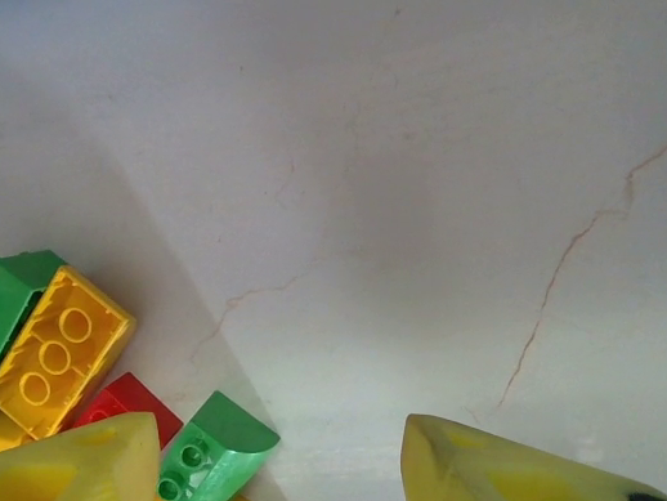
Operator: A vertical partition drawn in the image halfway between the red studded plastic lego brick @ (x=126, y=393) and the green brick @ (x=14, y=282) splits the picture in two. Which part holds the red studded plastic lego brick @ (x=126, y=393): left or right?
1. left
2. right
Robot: 2
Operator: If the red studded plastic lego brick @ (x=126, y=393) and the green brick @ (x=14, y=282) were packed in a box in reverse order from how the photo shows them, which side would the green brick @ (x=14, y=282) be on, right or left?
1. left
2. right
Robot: 2
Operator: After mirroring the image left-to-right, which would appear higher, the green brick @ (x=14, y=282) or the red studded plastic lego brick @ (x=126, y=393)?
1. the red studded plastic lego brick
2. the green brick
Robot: 2
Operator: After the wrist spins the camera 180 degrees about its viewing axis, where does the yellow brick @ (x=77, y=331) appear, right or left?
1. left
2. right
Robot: 2
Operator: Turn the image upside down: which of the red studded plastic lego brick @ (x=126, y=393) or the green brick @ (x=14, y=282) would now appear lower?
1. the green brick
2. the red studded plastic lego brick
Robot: 1
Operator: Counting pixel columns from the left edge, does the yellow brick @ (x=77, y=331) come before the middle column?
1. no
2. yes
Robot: 2
